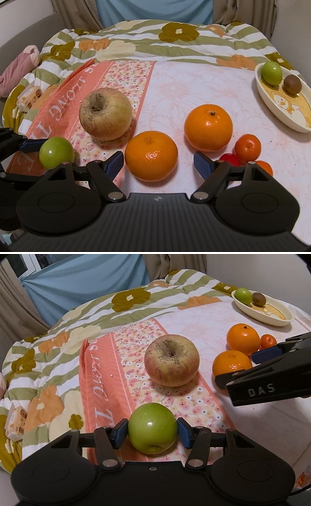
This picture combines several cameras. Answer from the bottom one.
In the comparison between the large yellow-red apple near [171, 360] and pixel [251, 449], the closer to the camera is pixel [251, 449].
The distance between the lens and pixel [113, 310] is 795 millimeters.
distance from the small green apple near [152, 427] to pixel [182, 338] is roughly 116 millimeters
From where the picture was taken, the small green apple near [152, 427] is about 125 millimeters away.
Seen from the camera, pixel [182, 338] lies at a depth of 174 millimeters.
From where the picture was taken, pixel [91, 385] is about 183 millimeters away.
